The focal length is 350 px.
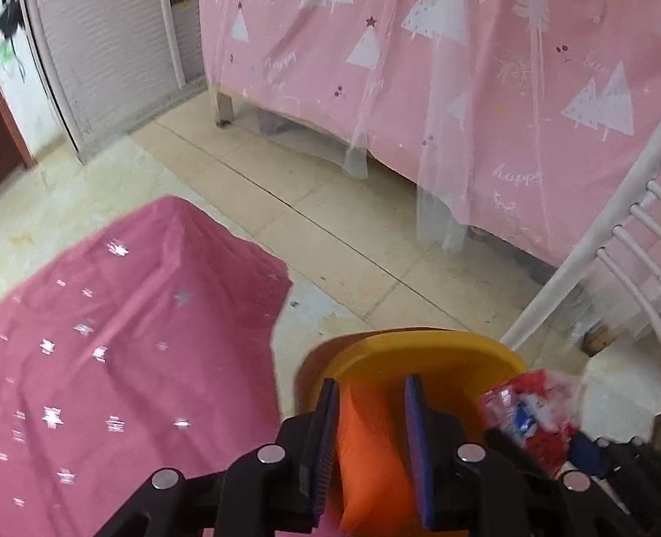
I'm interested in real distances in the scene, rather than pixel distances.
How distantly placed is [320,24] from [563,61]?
75.4 centimetres

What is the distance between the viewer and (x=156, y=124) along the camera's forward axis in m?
1.77

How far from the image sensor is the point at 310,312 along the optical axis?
105.1cm

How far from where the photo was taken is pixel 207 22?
1.22 m

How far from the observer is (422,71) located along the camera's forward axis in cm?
86.2

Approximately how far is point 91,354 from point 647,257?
0.49 m

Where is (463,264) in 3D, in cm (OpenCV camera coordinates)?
(45.4, -2.0, 114.3)

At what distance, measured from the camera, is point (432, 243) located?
1.16 metres

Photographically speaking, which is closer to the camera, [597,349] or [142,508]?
[142,508]

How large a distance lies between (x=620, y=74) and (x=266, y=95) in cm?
121.9

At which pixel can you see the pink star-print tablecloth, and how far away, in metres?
(85, 370), 0.168 metres

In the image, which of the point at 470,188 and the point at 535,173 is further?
the point at 470,188

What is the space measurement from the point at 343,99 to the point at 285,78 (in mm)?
278

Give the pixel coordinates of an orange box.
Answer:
[370,461]

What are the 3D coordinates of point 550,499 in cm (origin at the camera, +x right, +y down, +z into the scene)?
(4.8, 5.1, 5.3)

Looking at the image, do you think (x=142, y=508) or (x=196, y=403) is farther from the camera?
(x=196, y=403)

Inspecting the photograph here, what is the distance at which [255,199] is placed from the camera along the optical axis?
134.1 cm

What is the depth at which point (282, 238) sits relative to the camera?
4.013ft

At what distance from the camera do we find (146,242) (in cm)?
22.2
